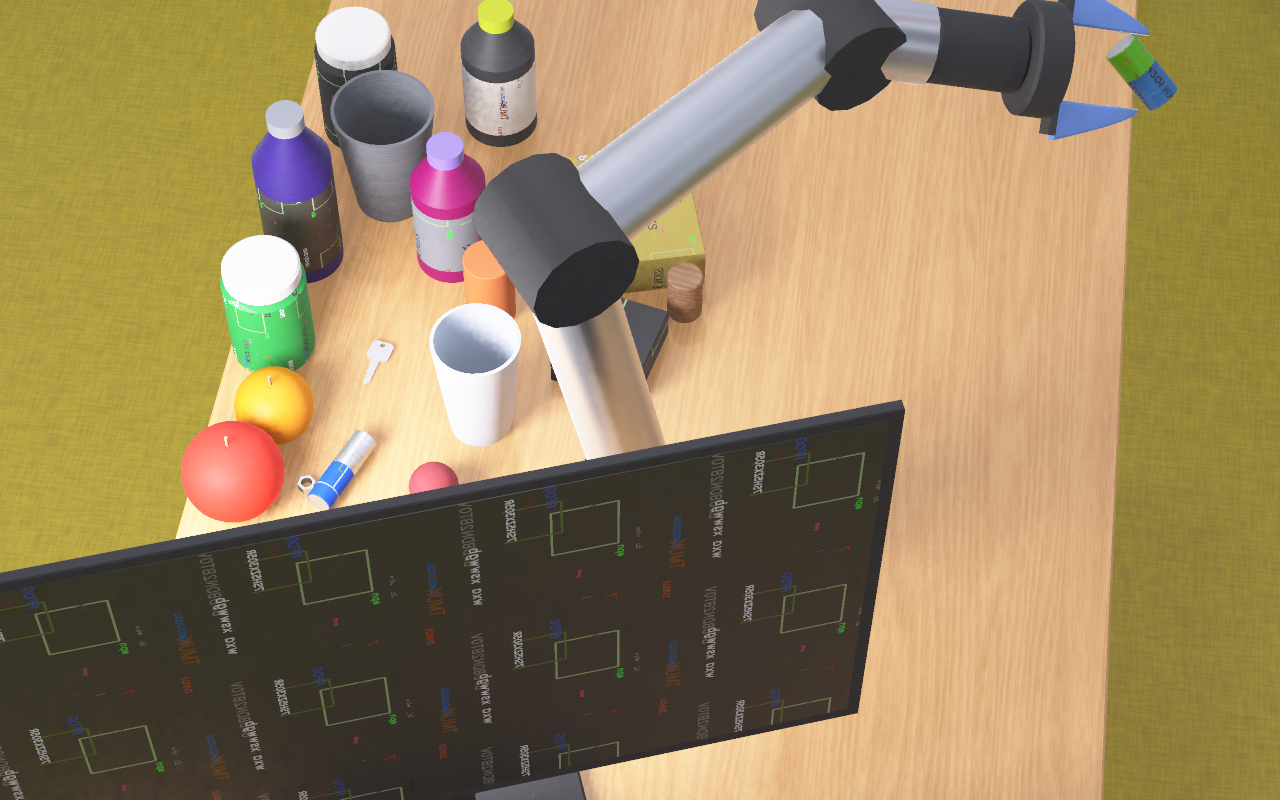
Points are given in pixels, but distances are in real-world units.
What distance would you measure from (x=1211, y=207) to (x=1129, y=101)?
97.0cm

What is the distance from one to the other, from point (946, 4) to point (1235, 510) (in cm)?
87.4

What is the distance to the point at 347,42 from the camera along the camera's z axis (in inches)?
86.95

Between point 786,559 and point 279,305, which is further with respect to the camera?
point 279,305

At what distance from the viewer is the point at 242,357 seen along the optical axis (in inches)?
84.37

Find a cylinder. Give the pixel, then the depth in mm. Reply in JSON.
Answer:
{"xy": [684, 292], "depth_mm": 2157}

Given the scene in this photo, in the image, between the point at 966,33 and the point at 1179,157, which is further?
the point at 1179,157

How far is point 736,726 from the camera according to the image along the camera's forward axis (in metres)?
1.84

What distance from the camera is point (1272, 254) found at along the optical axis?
3.23 m

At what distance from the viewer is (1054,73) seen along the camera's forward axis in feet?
5.96

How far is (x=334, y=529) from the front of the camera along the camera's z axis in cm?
152.4

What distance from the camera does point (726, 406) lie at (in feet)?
7.03

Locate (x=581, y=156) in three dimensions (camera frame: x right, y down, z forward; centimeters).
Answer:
(-5.0, -20.8, 224.2)

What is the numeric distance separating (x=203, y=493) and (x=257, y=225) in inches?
49.42

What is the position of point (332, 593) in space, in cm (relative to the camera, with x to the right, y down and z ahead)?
(-18.5, 11.6, 158.0)

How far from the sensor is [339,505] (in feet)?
6.84

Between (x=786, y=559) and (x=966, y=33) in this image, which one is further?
(x=966, y=33)

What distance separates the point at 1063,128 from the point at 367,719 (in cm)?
64.0
